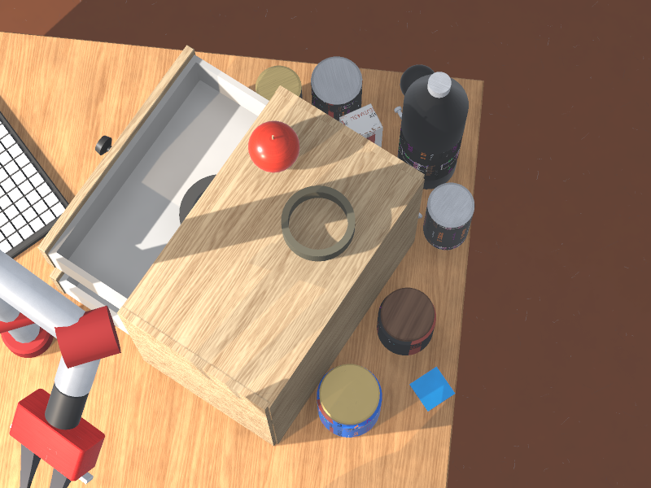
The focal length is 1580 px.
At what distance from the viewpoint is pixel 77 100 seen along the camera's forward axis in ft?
7.808

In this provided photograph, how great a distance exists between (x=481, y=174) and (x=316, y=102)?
1044mm

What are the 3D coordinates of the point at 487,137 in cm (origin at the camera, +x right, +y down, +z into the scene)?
(33.7, -22.2, 330.3)

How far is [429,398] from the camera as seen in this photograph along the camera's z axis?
88.45 inches

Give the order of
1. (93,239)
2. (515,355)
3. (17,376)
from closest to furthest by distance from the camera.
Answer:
(93,239)
(17,376)
(515,355)

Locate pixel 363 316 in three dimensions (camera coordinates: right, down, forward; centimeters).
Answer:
(5.5, 10.5, 227.9)

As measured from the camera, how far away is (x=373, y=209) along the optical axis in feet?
6.650

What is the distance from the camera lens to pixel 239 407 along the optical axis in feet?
6.840

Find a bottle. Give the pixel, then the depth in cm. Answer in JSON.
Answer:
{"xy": [433, 127], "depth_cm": 210.4}

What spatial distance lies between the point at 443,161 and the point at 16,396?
69.3 cm

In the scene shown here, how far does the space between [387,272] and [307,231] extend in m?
0.252

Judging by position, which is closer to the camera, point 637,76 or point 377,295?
point 377,295

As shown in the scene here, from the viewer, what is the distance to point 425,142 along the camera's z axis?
2.147 m

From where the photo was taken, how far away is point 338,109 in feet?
7.483

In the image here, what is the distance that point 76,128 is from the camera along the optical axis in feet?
7.767

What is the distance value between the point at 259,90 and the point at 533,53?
4.070 feet

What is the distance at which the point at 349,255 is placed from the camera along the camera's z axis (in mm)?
2010

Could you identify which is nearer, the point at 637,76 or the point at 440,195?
the point at 440,195

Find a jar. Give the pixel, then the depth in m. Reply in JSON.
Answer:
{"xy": [349, 400], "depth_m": 2.146}
